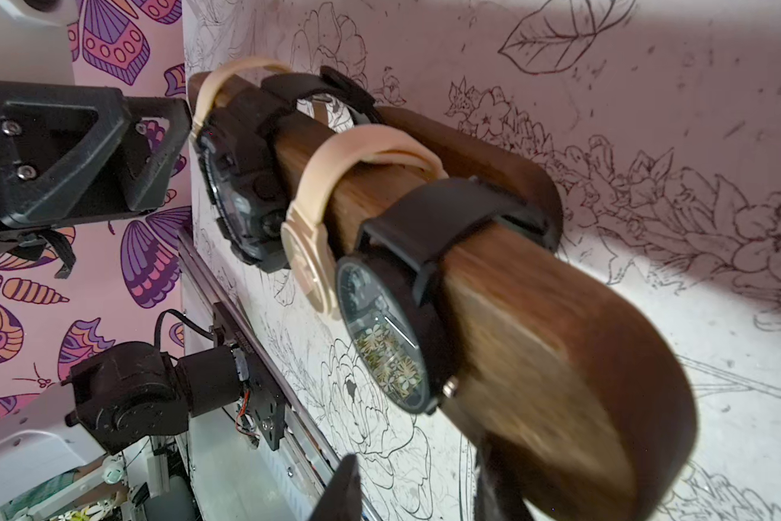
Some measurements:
Gripper aimed at the black watch seen at (247, 191), within 2 inches? Yes or no?
Answer:
no
Relative to the hand, does the beige watch seen at (366, 144) fall on the left or right?
Answer:
left
how much up/down does the arm need to go, in the end effector's frame, to face the beige watch seen at (366, 144) straight on
Answer:
up: 2.4 inches
